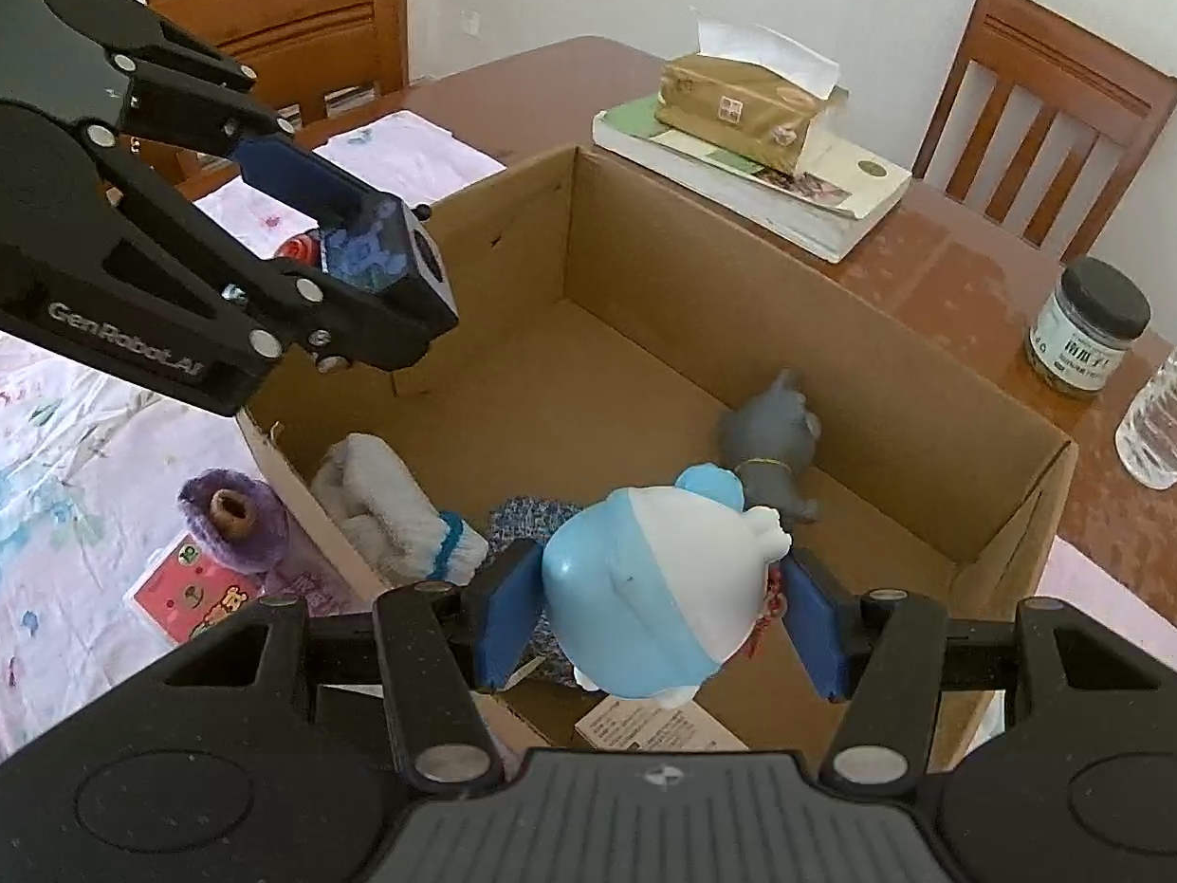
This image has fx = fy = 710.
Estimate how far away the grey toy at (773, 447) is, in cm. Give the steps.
True span ~ 6.3 cm
Opposite edges: (749, 401), (812, 520)
Apparent span = sqrt((812 - 749)**2 + (520 - 401)**2) = 135 px
Distance from the camera = focal length * true span / apparent span = 710 * 6.3 / 135 = 33.1 cm
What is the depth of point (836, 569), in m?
0.324
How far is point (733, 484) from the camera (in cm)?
14.6
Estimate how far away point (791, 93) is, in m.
0.502
